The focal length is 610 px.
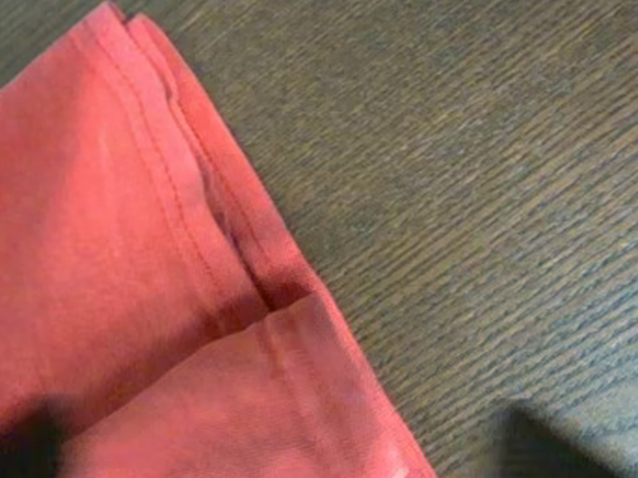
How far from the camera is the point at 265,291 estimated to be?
0.166 meters

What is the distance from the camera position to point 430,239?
0.161 meters

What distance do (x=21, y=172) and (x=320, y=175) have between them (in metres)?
0.095

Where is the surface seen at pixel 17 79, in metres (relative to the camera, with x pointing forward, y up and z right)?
(0.185, 0.051, -0.097)

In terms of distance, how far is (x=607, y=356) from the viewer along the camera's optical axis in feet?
0.499

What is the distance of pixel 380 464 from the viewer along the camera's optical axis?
0.509 feet

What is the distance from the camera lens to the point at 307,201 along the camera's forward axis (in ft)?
0.548

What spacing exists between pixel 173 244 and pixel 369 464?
0.258 ft

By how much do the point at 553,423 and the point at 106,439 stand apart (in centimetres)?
11.7

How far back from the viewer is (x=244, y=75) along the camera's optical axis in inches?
6.82

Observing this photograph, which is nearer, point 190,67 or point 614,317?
point 614,317

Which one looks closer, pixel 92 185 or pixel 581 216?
pixel 581 216

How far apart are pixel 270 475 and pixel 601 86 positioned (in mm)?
131

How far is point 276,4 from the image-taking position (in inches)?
6.84

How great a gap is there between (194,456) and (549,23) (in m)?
0.149

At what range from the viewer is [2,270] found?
18.0 centimetres

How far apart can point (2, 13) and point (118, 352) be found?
0.389 ft

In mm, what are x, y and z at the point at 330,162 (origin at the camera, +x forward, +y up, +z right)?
(167, 21, 3)

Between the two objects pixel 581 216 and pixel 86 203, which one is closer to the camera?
pixel 581 216

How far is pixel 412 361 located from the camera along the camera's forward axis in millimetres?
159

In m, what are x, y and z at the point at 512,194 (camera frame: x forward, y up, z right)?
(0.159, 0.012, 0.050)
